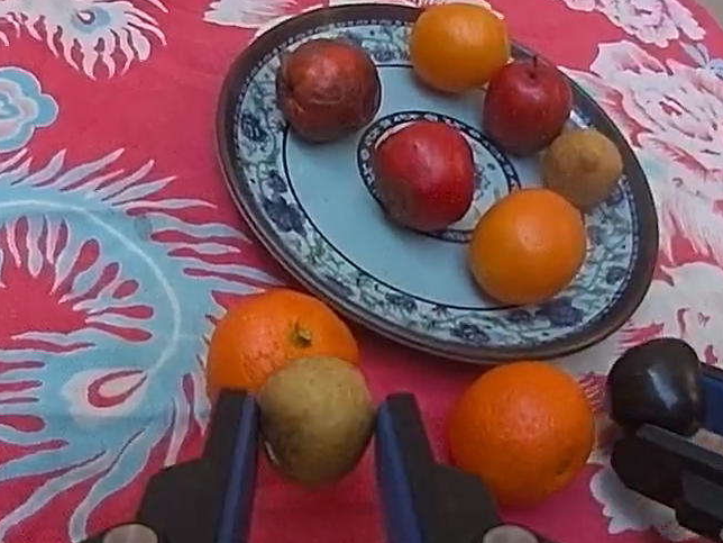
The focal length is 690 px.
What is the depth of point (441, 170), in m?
0.19
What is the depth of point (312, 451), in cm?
11.8
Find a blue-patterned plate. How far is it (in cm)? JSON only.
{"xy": [272, 197], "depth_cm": 19.5}
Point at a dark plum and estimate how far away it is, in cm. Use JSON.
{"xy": [659, 382], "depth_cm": 15.1}
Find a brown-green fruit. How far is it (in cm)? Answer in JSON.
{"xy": [319, 419], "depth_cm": 11.8}
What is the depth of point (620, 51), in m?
0.31
